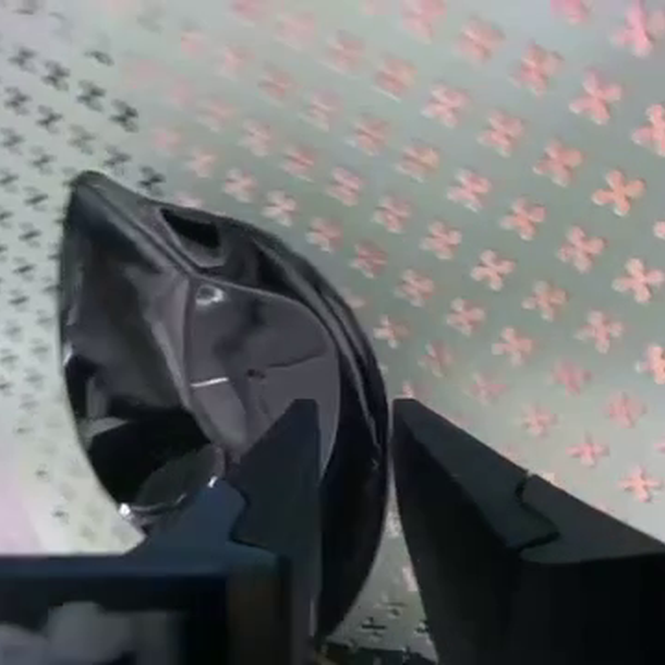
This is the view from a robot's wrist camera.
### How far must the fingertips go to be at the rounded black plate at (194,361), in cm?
4.2 cm.

